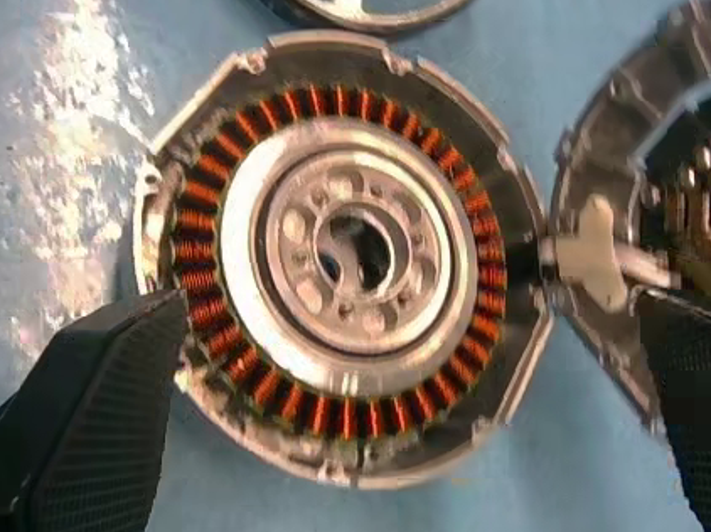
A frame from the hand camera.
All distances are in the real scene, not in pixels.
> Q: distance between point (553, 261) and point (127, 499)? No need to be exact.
Just about 112 millimetres.
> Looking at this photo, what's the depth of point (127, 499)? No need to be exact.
Its depth is about 77 millimetres.
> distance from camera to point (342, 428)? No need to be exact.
Roughly 137 millimetres from the viewpoint.
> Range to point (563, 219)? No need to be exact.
158 millimetres from the camera.
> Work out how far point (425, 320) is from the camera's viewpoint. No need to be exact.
The depth is 150 millimetres.
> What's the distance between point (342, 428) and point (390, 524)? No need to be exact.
Close to 42 millimetres.
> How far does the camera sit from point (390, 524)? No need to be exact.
Roughly 165 millimetres.
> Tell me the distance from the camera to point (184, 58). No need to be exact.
About 168 millimetres.
